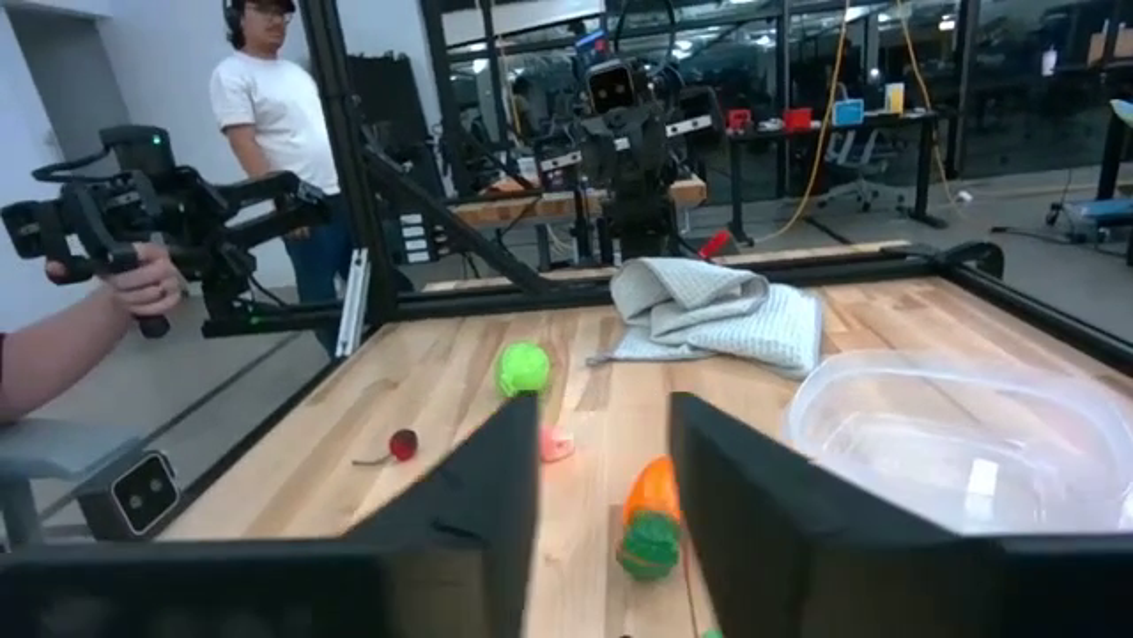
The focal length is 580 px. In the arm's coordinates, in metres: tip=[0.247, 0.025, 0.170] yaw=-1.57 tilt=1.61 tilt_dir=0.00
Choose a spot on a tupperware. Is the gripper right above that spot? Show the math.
Tupperware: pixel (988, 443)
Going straight down, the gripper lands: below the picture
Gap right in the picture ≈ 0.256 m
Gap up in the picture ≈ 0.244 m
Picture right, in the arm's axes = (cos(yaw), sin(yaw)) = (cos(-1.57), sin(-1.57)) = (0.001, -1.000)
Picture up, in the arm's axes = (-sin(yaw), cos(yaw)) = (1.000, 0.001)
Move = gap right × picture right + gap up × picture up = 0.256 × (0.001, -1.000) + 0.244 × (1.000, 0.001) = (0.244, -0.256) m
Goal = tip + move = (0.247, 0.025) + (0.244, -0.256) = (0.491, -0.231) m
Length of the move = √(0.244² + (-0.256)²) = 0.354 m
Lined up (within 0.02 m)? 0.354 ≥ 0.02, so no
